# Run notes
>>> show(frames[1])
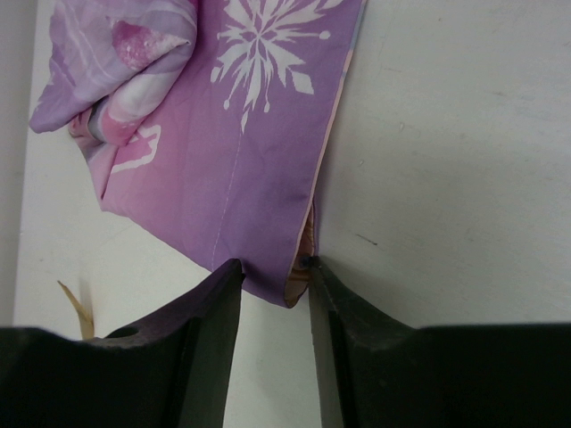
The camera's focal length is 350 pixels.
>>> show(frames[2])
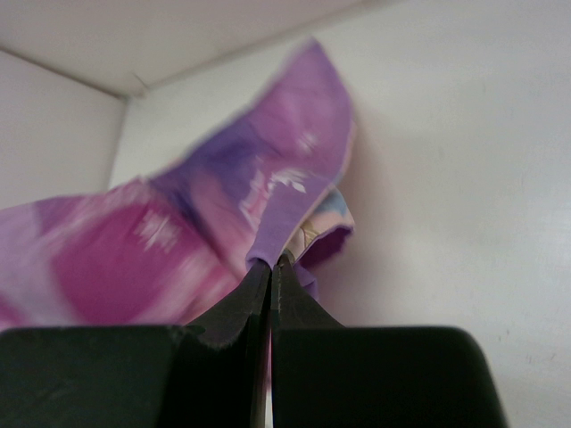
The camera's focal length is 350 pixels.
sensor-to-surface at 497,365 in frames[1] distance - 31 mm
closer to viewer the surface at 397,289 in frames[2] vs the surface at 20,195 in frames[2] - the surface at 397,289 in frames[2]
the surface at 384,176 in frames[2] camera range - 295 mm
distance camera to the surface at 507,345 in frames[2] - 216 mm
